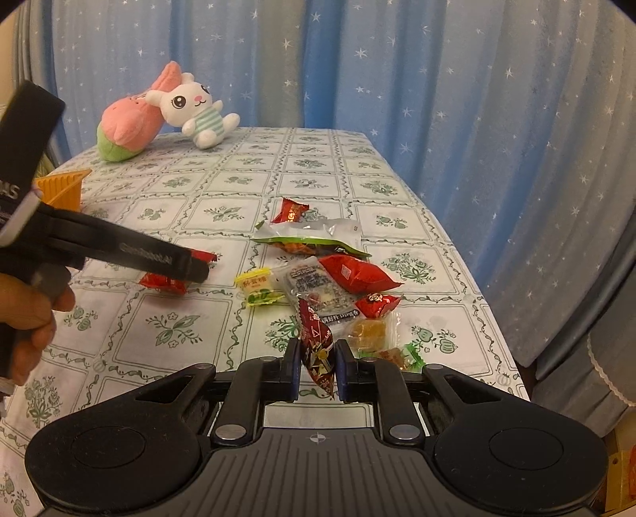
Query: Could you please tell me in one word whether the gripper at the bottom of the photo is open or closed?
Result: Closed
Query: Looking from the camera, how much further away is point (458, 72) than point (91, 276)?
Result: Compared with point (91, 276), point (458, 72) is farther from the lens by 0.317 m.
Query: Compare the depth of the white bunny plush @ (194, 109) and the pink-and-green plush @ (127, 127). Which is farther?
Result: Between the white bunny plush @ (194, 109) and the pink-and-green plush @ (127, 127), the object deeper in the scene is the white bunny plush.
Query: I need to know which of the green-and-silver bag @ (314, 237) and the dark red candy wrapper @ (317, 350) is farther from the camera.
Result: Of the green-and-silver bag @ (314, 237) and the dark red candy wrapper @ (317, 350), the one with the larger depth is the green-and-silver bag.
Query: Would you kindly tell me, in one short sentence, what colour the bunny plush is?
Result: The bunny plush is mostly white.
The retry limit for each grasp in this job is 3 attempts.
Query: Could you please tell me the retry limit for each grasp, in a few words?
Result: 3 attempts
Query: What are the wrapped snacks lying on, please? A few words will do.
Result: A table with a patterned tablecloth
